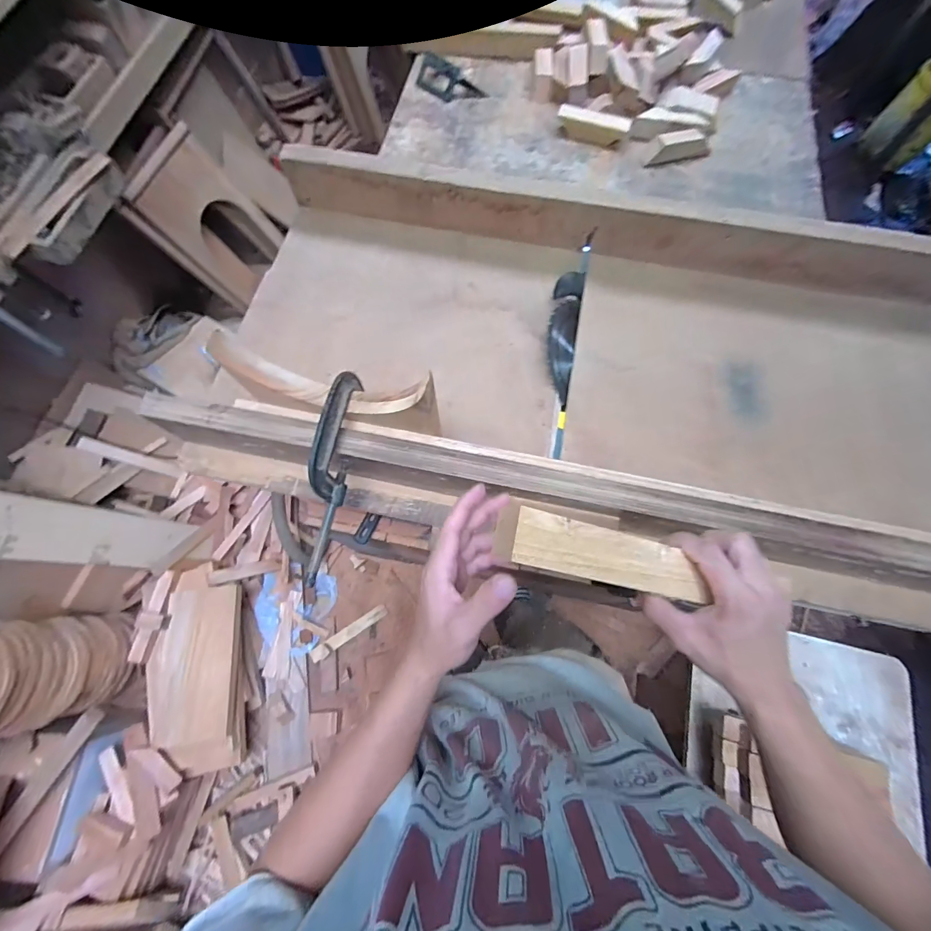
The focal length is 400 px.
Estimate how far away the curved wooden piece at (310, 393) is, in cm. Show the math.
Edge pixels: (215, 361), (437, 406)
Real span parallel to the image plane ~ 28.9 cm
Apparent span = sqrt((437 - 215)**2 + (406 - 361)**2) = 227 px
Depth = focal length * real span / apparent span = 400 * 28.9 / 227 = 50.9 cm
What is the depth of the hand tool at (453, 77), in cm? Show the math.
Edge pixels: (421, 63), (487, 96)
Real span parallel to the image plane ~ 18.0 cm
Apparent span = sqrt((487 - 421)**2 + (96 - 63)**2) = 74 px
Depth = focal length * real span / apparent span = 400 * 18.0 / 74 = 97.3 cm
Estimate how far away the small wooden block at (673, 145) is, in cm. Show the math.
Edge pixels: (644, 159), (709, 146)
Real span parallel to the image plane ~ 15.0 cm
Apparent span = sqrt((709 - 644)**2 + (159 - 146)**2) = 66 px
Depth = focal length * real span / apparent span = 400 * 15.0 / 66 = 90.9 cm
